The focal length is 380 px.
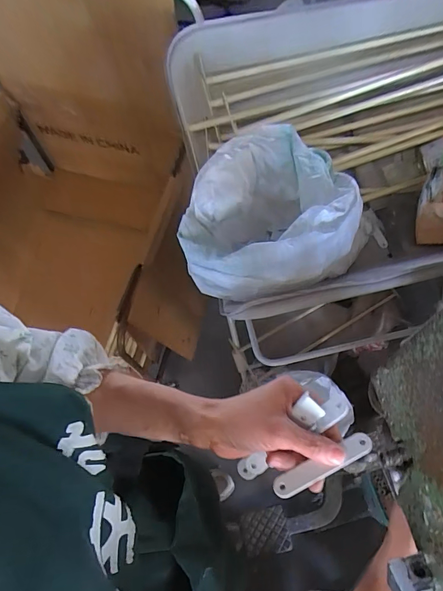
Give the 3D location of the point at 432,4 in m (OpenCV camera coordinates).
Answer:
(0.461, -0.601, 0.886)

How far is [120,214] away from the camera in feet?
5.563

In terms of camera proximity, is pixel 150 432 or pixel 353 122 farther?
pixel 353 122

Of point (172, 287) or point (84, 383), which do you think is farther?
point (172, 287)

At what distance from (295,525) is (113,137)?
55.14 inches

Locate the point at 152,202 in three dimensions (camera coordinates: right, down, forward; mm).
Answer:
(-251, -333, 1638)

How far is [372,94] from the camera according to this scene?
33.24 inches

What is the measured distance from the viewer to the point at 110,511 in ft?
0.923

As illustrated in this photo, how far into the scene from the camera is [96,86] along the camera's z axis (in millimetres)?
1241

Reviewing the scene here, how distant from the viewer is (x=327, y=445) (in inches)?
11.01

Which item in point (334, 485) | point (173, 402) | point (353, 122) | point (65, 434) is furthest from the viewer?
point (334, 485)

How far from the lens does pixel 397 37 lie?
0.898 metres

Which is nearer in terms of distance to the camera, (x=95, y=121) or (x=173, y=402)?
(x=173, y=402)

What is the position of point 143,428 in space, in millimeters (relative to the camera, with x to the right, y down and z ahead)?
(-67, 123, 332)

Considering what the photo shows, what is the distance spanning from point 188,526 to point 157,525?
0.043 metres

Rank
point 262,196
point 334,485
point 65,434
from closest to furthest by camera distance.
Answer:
point 65,434, point 262,196, point 334,485

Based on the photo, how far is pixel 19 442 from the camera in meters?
0.234

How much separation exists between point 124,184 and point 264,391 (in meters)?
1.507

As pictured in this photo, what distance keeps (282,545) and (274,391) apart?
3.270 feet

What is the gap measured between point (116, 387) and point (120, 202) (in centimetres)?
145.4

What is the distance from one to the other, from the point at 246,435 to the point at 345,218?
385 millimetres

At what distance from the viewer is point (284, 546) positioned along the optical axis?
3.337 feet

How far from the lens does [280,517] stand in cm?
105.5
